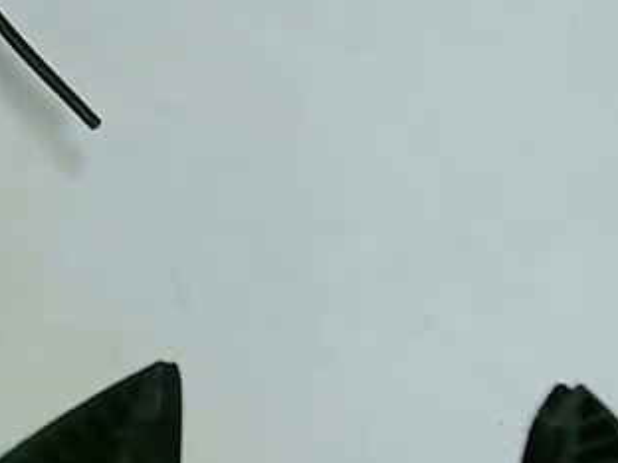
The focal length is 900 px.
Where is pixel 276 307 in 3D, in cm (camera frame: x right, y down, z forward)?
(-1.1, 2.5, 29.7)

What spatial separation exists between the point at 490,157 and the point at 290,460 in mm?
124

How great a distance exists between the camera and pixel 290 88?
0.300 m

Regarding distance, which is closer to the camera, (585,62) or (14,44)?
(14,44)

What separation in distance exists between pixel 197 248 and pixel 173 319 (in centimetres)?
2.5

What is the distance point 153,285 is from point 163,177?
0.116ft

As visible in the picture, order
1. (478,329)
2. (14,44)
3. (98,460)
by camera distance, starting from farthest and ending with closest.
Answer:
(478,329), (14,44), (98,460)

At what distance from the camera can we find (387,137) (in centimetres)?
30.9

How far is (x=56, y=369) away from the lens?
0.913 ft

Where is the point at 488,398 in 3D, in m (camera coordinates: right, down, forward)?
(0.061, 0.058, 0.316)

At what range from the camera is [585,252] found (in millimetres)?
327

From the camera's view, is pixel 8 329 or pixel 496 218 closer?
pixel 8 329

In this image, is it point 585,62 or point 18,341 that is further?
point 585,62

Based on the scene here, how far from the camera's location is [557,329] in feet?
1.062

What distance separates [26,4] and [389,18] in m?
0.119

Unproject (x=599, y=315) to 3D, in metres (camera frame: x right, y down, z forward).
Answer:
(0.101, 0.030, 0.329)

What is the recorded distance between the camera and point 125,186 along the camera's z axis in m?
0.285

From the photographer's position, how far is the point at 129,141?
0.938 ft

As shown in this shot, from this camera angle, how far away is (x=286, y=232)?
0.299 m

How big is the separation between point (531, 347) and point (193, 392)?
0.390 ft

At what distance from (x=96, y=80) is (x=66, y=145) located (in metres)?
0.023

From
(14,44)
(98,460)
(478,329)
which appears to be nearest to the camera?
(98,460)

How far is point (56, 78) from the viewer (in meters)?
0.274
